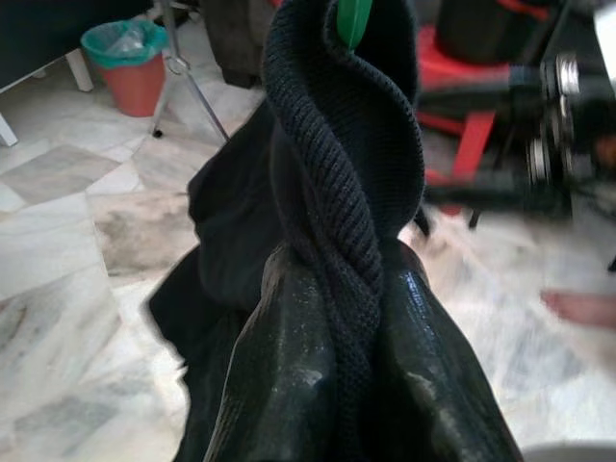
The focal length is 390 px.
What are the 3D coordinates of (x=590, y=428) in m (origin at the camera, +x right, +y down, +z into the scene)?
(0.629, 0.451, 0.877)

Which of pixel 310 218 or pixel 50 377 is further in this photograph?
pixel 50 377

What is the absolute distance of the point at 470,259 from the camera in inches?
45.89

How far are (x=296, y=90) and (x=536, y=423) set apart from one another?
3.461ft

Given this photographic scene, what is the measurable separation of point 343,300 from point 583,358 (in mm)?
1188

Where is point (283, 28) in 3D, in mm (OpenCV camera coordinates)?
(-5, -37, 71)

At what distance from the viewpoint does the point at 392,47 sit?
0.080 metres

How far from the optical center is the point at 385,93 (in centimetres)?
7.2

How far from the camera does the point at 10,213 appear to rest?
3.657 feet

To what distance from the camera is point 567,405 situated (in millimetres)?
901

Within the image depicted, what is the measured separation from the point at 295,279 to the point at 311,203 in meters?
0.014

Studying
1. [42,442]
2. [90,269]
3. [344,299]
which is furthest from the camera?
[90,269]

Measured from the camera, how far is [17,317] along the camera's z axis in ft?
3.012

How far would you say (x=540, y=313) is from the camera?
1.058 metres

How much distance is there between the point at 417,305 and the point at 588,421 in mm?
1113

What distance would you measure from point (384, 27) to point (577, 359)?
3.849 feet

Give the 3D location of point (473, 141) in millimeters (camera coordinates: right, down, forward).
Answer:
(446, -244, 1075)

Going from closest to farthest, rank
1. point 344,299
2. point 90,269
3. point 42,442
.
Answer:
point 344,299
point 42,442
point 90,269

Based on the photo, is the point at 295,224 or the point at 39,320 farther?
the point at 39,320

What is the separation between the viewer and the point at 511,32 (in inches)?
35.96

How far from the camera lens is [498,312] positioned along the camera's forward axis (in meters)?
1.050

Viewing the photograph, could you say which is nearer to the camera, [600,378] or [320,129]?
[320,129]

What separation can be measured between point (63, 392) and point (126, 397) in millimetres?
136
